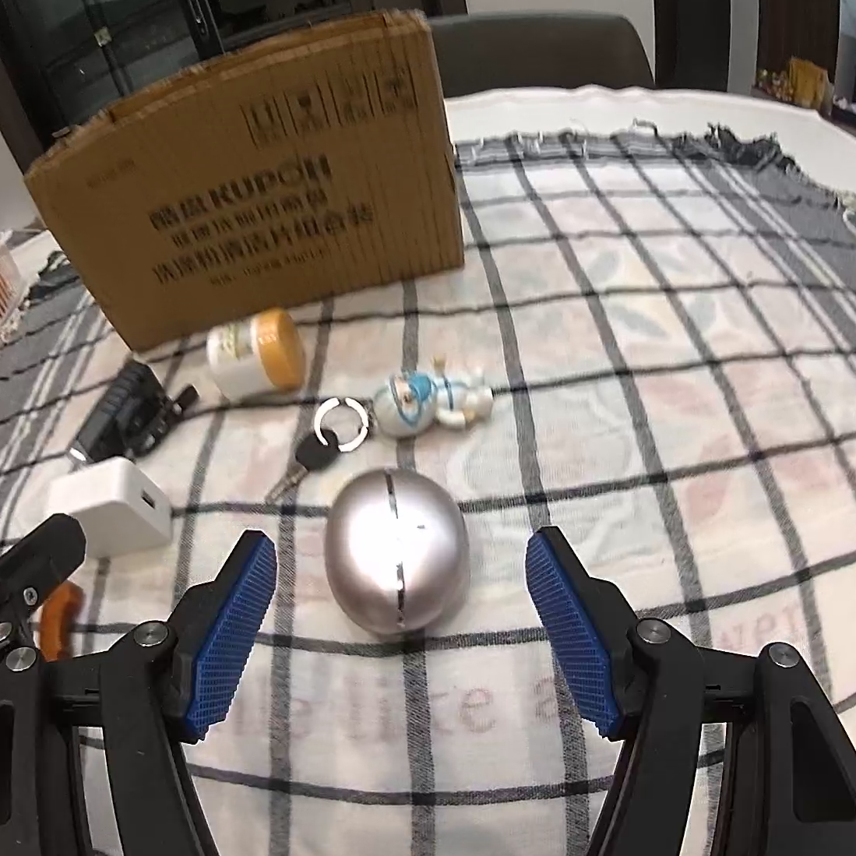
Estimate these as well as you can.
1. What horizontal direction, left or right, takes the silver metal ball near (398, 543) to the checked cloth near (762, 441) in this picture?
right
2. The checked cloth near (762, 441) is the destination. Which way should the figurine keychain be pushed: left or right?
right
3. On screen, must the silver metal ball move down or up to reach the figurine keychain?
up
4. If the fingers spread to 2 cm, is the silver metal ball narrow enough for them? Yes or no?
no
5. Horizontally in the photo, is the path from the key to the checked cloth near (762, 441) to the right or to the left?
right
